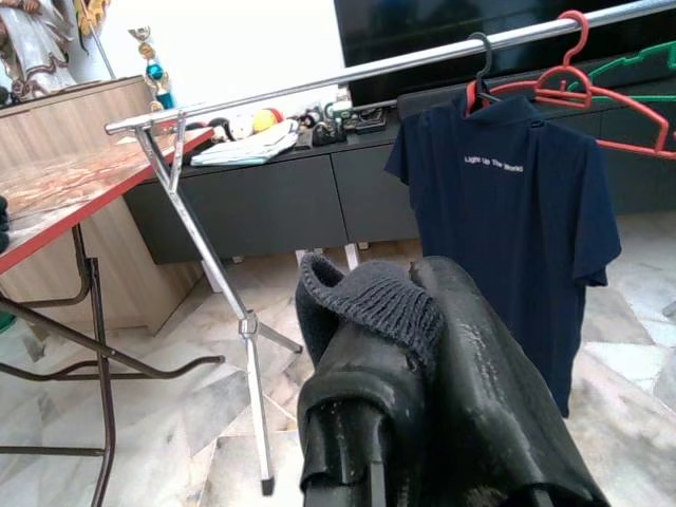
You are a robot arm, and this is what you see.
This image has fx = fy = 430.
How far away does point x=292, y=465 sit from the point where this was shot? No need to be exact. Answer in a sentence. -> Seen from the camera, point x=292, y=465 lies at a depth of 1021 millimetres.
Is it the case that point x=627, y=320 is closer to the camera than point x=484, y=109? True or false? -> false
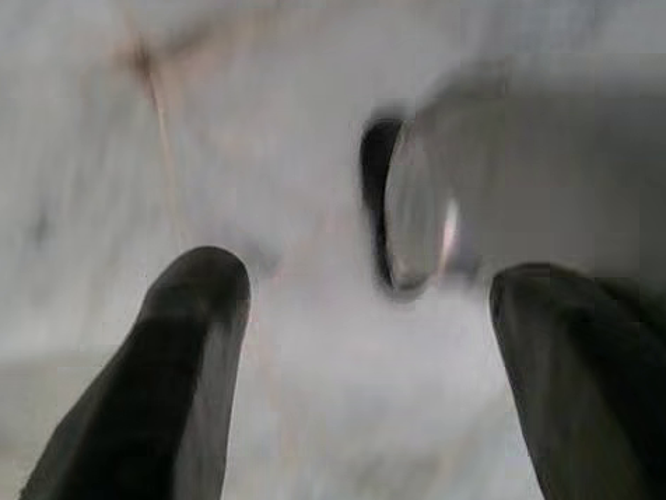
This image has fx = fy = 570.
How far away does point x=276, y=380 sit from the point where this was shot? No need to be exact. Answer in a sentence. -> Seen from the camera, point x=276, y=380 lies at a depth of 647 millimetres.
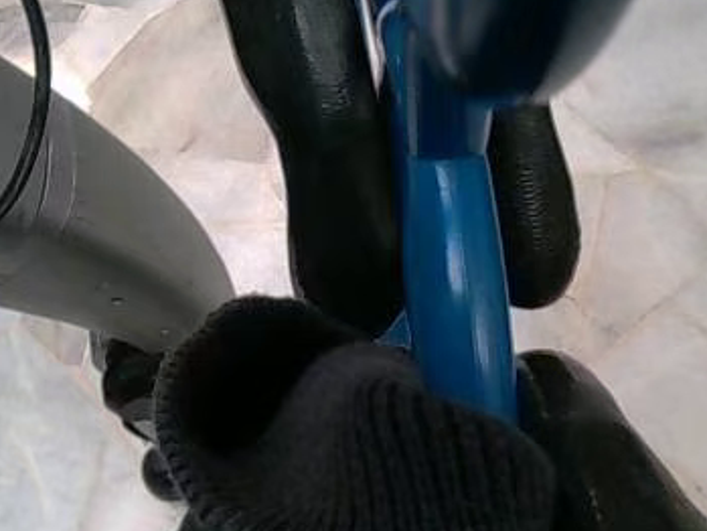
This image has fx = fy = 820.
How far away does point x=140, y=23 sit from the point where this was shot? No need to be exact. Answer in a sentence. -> Seen from the camera, point x=140, y=23 lies at a depth of 1147 millimetres.
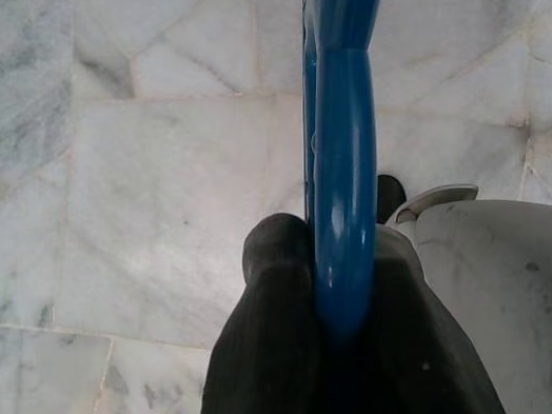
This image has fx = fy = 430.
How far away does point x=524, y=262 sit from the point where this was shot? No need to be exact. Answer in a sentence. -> Seen from the camera, point x=524, y=262 lies at a depth of 145 millimetres.
